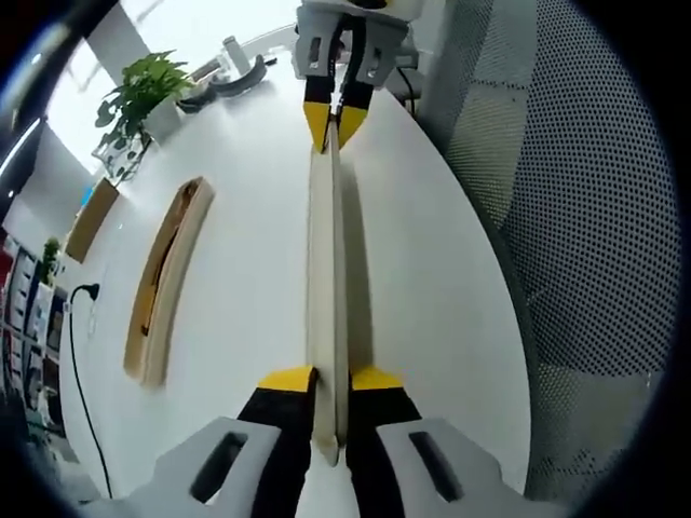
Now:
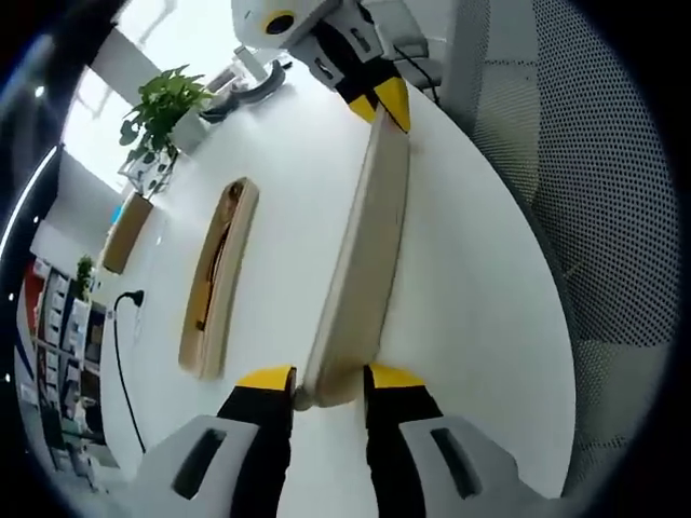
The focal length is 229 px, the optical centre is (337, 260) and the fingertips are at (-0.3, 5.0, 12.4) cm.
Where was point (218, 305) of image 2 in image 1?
[162, 311]
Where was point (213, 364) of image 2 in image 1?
[155, 371]
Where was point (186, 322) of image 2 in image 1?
[131, 326]
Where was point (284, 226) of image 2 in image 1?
[232, 234]
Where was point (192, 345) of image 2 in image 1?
[136, 351]
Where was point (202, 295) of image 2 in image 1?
[146, 299]
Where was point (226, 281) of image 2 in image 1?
[171, 285]
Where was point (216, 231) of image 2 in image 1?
[166, 232]
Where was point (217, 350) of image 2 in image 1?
[160, 357]
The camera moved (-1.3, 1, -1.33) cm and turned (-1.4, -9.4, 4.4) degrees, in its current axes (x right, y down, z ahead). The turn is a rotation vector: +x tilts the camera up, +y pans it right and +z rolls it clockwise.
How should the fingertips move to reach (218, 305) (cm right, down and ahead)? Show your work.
Match in image 1: (162, 311)
Lens distortion: too large to triangulate
Estimated depth ≈ 19.7 cm
Right of the camera ≈ -11.6 cm
Down from the camera ≈ 4.4 cm
Offset = (right, down, depth) − fingertips = (-11.6, 4.4, 19.7) − (-0.3, 5.0, 12.4) = (-11.3, -0.6, 7.3) cm
Between the fingers? no
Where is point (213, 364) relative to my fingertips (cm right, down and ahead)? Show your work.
Match in image 1: (155, 371)
Lens distortion: too large to triangulate
Estimated depth ≈ 17.8 cm
Right of the camera ≈ -11.9 cm
Down from the camera ≈ 9.9 cm
Offset = (right, down, depth) − fingertips = (-11.9, 9.9, 17.8) − (-0.3, 5.0, 12.4) = (-11.6, 4.9, 5.4) cm
Between the fingers? no
